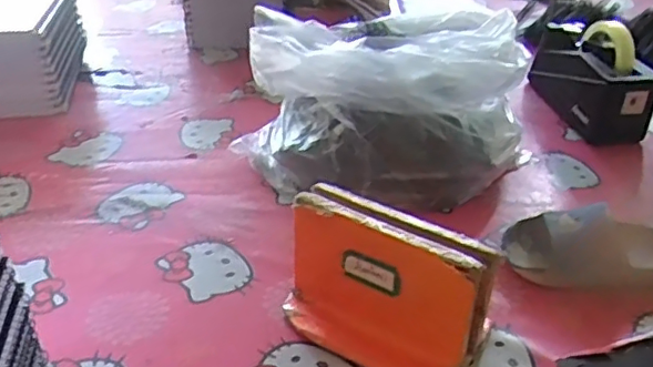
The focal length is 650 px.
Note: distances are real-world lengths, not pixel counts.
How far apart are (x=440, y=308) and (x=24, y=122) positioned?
0.586 m

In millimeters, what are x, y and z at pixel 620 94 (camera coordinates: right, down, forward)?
(350, -106, 765)

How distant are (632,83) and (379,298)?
1.702 ft

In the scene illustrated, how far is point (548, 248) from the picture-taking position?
0.598 meters

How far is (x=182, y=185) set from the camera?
718 millimetres

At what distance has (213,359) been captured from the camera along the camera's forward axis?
0.516m

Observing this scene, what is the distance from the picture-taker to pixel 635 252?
1.934 ft

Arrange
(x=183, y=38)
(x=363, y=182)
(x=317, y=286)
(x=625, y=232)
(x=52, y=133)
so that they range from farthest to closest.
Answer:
(x=183, y=38) > (x=52, y=133) > (x=363, y=182) > (x=625, y=232) > (x=317, y=286)

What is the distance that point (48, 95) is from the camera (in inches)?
32.19

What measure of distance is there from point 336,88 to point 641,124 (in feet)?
1.400

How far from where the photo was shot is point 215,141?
0.800m

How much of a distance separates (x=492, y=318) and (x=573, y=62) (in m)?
0.442

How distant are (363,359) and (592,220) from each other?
0.257m

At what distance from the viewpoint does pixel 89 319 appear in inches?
21.40

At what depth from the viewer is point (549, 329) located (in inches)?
22.79

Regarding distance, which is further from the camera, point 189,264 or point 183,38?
point 183,38

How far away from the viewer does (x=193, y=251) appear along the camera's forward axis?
2.044 ft

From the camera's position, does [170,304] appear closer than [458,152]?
Yes

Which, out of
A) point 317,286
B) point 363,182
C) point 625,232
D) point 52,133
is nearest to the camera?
point 317,286

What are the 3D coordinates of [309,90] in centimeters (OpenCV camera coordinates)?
(-1.7, -9.6, 66.3)

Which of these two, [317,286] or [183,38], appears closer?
[317,286]

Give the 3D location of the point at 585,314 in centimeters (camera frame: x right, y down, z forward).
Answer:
(23.5, 11.9, 58.2)

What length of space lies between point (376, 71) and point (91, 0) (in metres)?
1.487
